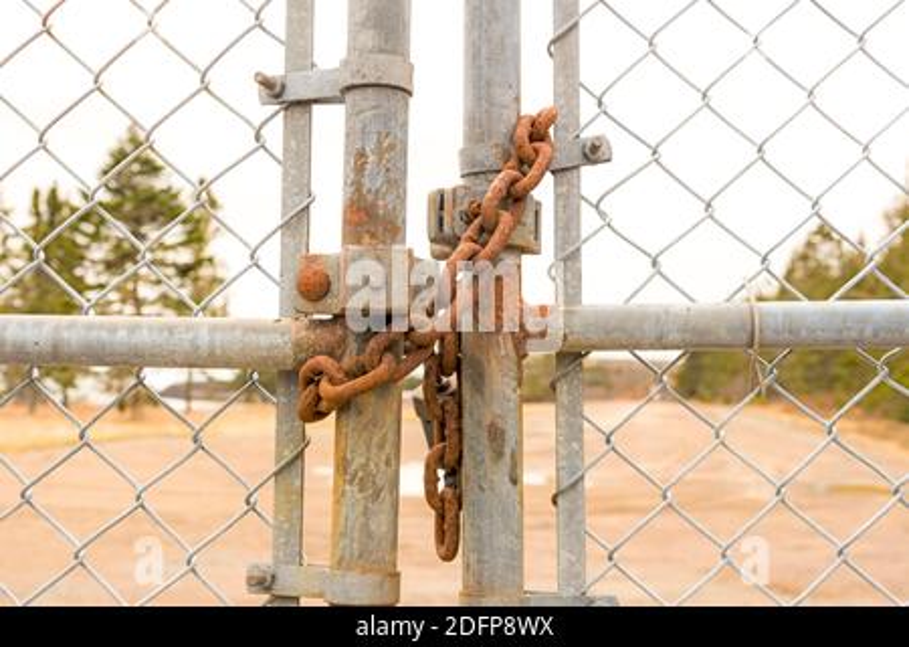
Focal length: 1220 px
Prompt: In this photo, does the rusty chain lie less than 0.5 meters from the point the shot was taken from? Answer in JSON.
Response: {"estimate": false}

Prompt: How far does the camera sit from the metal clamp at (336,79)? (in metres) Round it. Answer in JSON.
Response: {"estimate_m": 1.13}

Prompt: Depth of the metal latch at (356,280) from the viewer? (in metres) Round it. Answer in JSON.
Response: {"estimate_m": 1.06}

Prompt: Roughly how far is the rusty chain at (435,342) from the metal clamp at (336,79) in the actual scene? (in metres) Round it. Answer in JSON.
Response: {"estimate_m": 0.27}

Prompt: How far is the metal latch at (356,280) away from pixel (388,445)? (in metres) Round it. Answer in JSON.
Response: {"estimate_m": 0.15}

